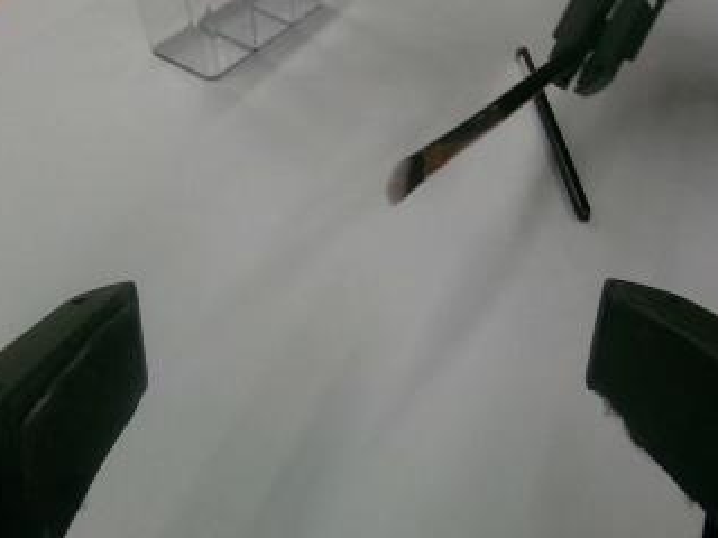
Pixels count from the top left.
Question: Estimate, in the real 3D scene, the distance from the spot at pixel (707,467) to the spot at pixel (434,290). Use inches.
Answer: 6 in

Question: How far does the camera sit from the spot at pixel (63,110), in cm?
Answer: 27 cm

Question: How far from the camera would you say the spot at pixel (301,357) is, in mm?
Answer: 202 mm

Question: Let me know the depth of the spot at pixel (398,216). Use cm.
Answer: 25 cm

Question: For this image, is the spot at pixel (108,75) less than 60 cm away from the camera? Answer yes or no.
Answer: yes

